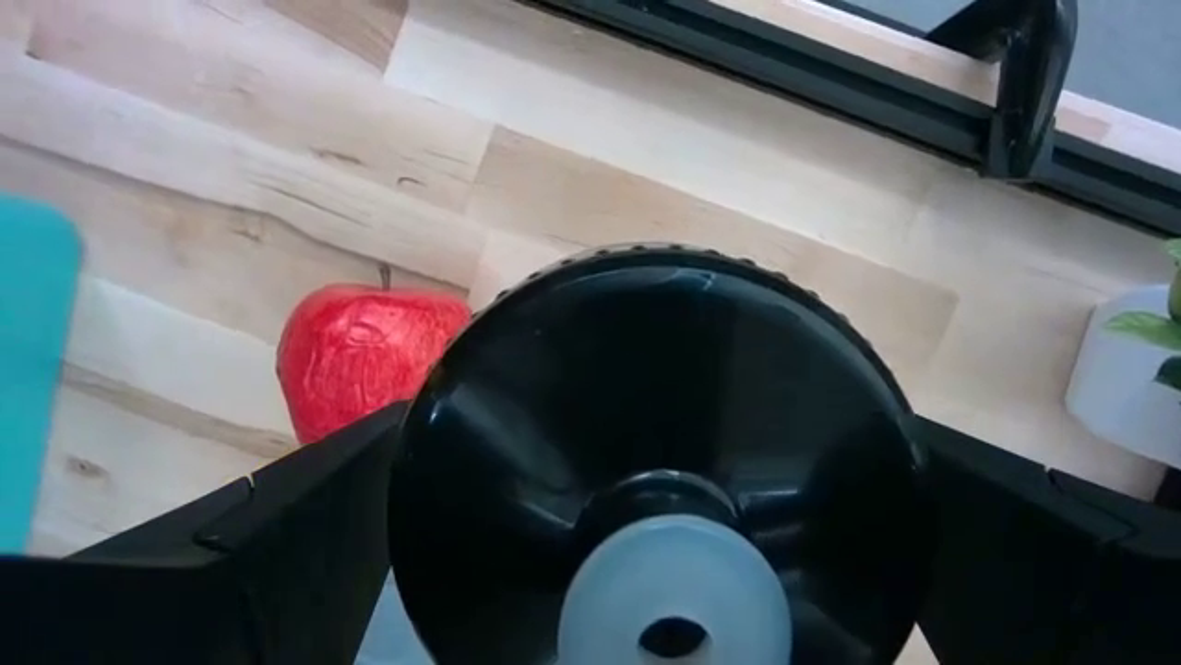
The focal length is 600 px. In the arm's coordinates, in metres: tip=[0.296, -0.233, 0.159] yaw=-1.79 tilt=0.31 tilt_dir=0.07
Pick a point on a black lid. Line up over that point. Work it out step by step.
Black lid: at (659, 399)
Spot straight below the gripper: (645, 431)
Error right in the picture ≈ 0.002 m
Error up in the picture ≈ 0.012 m
Picture right, in the arm's axes = (cos(yaw), sin(yaw)) = (cos(-1.79), sin(-1.79)) = (-0.217, -0.976)
Picture up, in the arm's axes = (-sin(yaw), cos(yaw)) = (0.976, -0.217)
Move = error right × picture right + error up × picture up = 0.002 × (-0.217, -0.976) + 0.012 × (0.976, -0.217) = (0.011, -0.005) m
New position = tip + move = (0.296, -0.233) + (0.011, -0.005) = (0.307, -0.238) m
Length of the move = √(0.011² + (-0.005)²) = 0.012 m
Already lined up (within 0.02 m)? 0.012 < 0.02, so yes
